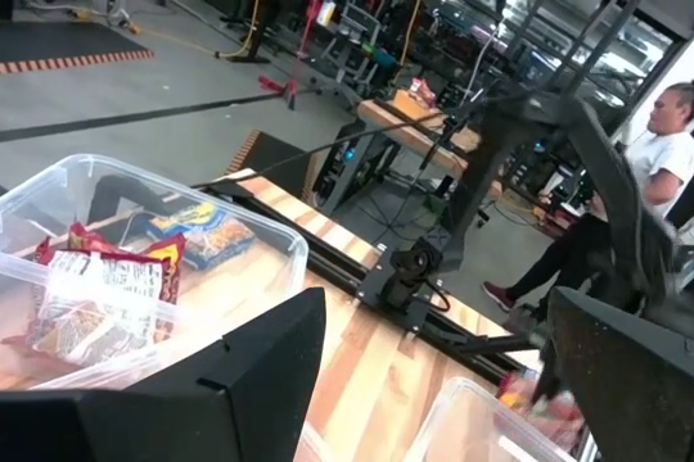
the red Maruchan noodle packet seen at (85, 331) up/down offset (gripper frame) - Down: 138mm
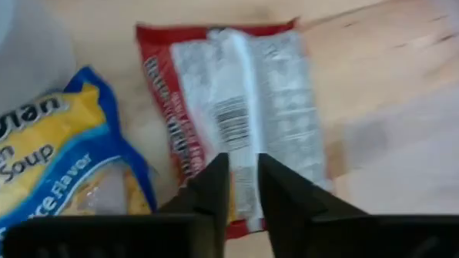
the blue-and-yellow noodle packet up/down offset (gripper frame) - Down: 9mm
